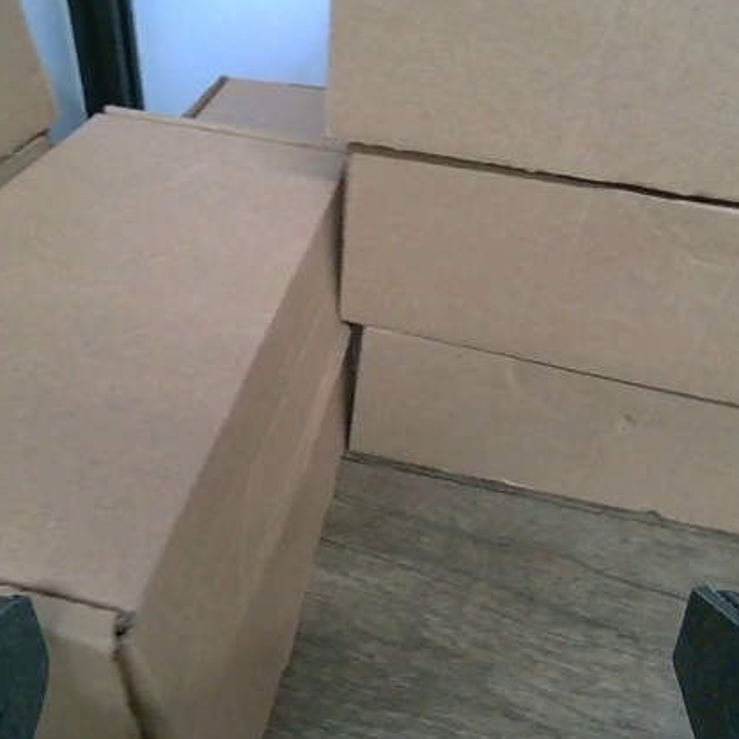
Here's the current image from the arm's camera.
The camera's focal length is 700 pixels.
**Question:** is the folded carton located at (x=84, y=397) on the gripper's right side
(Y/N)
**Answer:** N

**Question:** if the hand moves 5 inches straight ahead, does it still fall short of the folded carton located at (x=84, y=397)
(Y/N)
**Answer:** N

